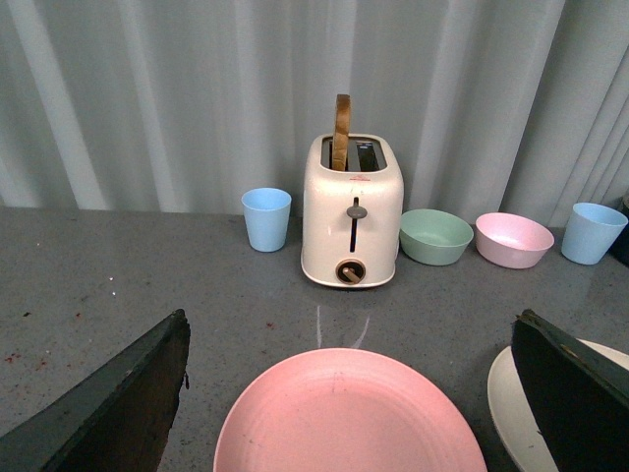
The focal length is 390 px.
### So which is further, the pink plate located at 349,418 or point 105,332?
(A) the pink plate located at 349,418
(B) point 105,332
B

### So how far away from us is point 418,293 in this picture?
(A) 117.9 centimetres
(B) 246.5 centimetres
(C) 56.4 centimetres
C

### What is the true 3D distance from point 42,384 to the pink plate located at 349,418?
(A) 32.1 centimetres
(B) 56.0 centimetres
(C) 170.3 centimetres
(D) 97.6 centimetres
A

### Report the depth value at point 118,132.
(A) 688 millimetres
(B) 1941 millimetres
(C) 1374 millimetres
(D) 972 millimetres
A

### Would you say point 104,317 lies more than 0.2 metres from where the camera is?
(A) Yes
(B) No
A

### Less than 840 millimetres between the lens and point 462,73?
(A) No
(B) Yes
B

